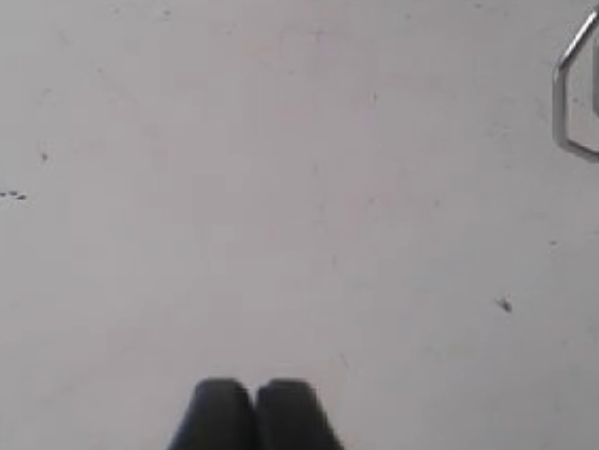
Can you tell if pixel (292, 134) is more than 6 inches away from the camera? Answer yes or no.
Yes

Give me the range from the camera to pixel (540, 132). Measure in inches. Reply in plain English.
About 11.5 inches.

Distance from pixel (224, 332) to pixel (510, 183)? Measure in inches. Reply in plain English.
Around 3.4 inches.

From this vantage point, how far off is pixel (551, 215)? Measure in inches. Reply in plain English.
Close to 10.8 inches.

Estimate how far from the lens pixel (224, 332) is. Measure in inches. Reply in plain English.
Roughly 10.6 inches.

Quick check: how far is pixel (292, 134) from pixel (192, 325)? Measure in inches. Reply in plain English.
Around 2.7 inches.

Is pixel (207, 47) nearer the camera than pixel (510, 183) is? Answer yes or no.
No

